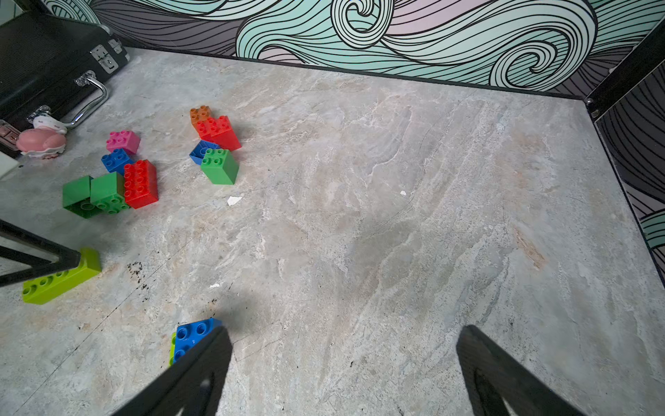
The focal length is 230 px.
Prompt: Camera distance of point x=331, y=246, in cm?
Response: 31.0 cm.

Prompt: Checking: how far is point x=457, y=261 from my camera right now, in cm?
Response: 30.2 cm.

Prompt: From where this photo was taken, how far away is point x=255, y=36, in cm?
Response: 51.3 cm.

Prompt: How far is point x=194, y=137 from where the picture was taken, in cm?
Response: 39.8 cm.

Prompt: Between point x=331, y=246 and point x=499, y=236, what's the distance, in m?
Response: 0.229 m.

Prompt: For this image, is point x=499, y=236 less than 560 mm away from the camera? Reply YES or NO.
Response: YES.

